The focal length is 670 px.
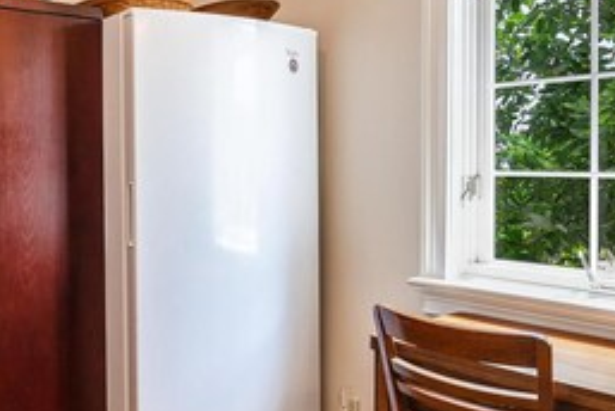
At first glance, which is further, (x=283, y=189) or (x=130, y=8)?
(x=283, y=189)

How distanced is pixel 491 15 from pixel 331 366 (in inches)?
51.6

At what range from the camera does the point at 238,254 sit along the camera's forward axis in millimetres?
2195

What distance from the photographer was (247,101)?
220 cm

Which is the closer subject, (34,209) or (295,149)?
(34,209)

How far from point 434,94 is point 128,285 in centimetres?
112

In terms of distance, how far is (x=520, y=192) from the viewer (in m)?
2.25

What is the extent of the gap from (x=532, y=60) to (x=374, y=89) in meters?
0.48

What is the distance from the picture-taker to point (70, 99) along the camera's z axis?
6.57ft

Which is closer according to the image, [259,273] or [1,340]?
[1,340]

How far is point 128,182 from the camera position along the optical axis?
1.94 m

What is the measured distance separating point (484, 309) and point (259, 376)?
2.36 feet

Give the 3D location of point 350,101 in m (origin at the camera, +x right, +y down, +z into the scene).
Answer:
(0.13, -0.37, 2.47)

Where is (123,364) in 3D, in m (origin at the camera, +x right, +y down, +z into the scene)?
(-0.56, 0.48, 1.99)

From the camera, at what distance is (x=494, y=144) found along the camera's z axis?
2.29 metres

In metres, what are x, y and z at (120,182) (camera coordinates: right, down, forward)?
(-0.56, -0.07, 1.95)

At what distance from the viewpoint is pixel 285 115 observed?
233cm

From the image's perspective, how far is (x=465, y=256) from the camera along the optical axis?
2.31 m

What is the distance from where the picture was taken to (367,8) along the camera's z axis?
7.87 ft

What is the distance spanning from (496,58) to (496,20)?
0.39ft

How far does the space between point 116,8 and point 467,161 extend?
3.98 feet
